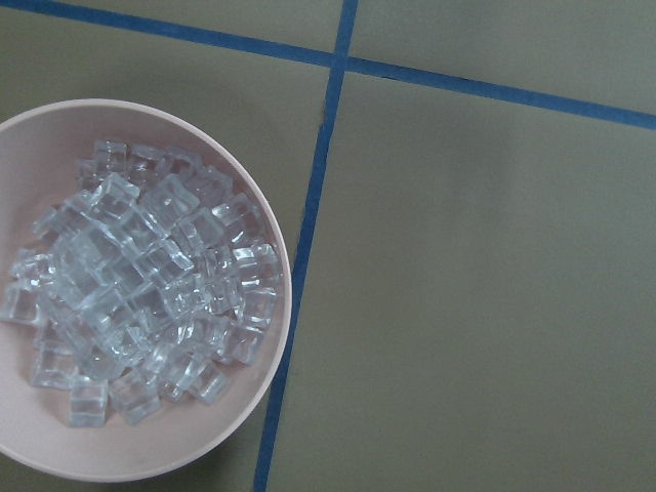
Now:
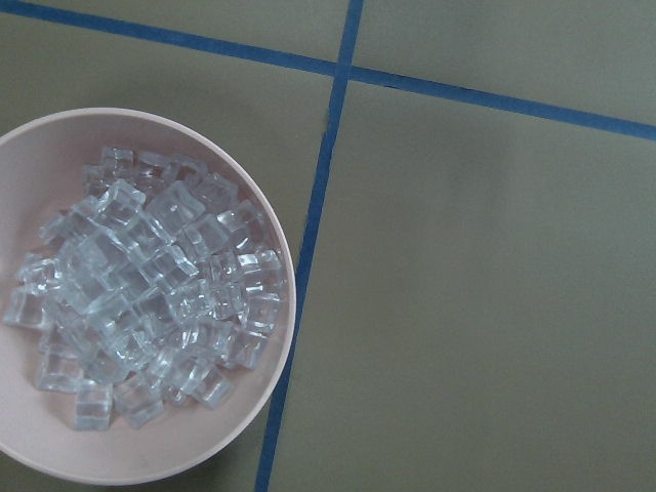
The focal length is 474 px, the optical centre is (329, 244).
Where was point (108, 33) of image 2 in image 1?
[100, 25]
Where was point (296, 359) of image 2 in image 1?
[294, 354]
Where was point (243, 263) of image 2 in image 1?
[239, 257]
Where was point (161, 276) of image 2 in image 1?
[156, 270]
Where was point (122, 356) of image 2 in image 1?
[117, 351]
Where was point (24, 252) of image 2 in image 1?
[17, 247]
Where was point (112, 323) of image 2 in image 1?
[106, 318]
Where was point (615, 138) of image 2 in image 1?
[616, 129]
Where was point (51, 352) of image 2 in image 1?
[46, 348]
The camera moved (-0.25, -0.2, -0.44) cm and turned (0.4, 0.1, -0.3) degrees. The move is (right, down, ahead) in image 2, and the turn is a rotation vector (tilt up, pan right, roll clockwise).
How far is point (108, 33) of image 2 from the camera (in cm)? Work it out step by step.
In image 1: (100, 25)
Lens distortion: small
With the camera's turn undone = (100, 25) rotated by (-0.4, -0.1, 0.3) degrees = (101, 28)
Disparity in x = 101 − 108 = -7 px, too small to triangulate
Estimated depth ≈ 33.8 cm
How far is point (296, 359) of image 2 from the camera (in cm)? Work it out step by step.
In image 1: (294, 354)
Lens distortion: small
With the camera's turn undone = (294, 354) rotated by (-0.4, -0.1, 0.3) degrees = (293, 357)
Disparity in x = 293 − 296 = -3 px, too small to triangulate
Estimated depth ≈ 34.7 cm
